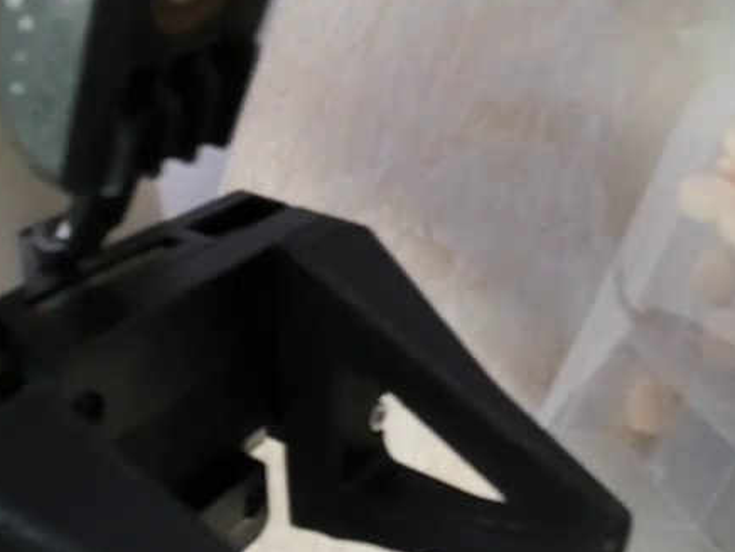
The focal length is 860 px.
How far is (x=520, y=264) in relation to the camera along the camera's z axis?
0.236m

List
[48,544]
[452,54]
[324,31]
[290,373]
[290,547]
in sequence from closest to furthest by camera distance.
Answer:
[48,544], [290,373], [452,54], [290,547], [324,31]

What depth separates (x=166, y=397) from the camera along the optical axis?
144 millimetres

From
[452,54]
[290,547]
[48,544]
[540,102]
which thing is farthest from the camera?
[290,547]

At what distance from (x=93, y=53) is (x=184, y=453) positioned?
0.086m

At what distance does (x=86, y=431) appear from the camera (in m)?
0.113

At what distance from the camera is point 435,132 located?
1.031ft

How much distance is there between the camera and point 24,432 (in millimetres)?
109

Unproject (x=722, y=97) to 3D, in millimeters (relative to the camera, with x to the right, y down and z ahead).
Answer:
(76, -38, 175)

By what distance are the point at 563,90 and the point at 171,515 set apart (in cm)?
17.5

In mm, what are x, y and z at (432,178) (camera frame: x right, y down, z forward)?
(23, -35, 307)

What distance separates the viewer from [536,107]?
249 millimetres

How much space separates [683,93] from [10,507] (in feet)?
0.530

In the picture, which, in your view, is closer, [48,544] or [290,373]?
[48,544]

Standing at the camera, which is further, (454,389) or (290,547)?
(290,547)

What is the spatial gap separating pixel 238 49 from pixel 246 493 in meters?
0.093

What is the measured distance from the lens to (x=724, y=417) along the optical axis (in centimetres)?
15.3

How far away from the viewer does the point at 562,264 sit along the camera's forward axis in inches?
8.54

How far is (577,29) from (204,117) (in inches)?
5.92

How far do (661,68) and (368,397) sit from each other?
0.105 metres

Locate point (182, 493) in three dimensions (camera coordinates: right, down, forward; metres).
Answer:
(-0.036, 0.043, 0.164)

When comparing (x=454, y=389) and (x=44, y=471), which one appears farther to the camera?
(x=454, y=389)

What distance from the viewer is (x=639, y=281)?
0.187 meters
